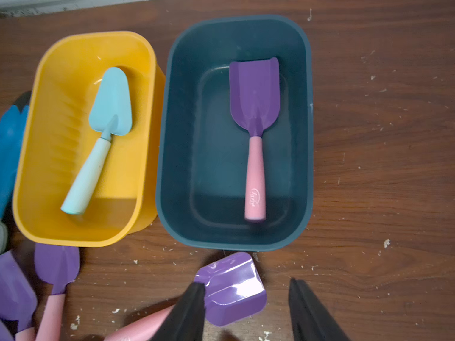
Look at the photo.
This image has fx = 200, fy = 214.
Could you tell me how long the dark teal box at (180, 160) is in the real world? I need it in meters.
around 0.247 m
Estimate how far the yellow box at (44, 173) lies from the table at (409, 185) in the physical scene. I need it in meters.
around 0.469 m
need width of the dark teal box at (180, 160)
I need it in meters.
around 0.166 m
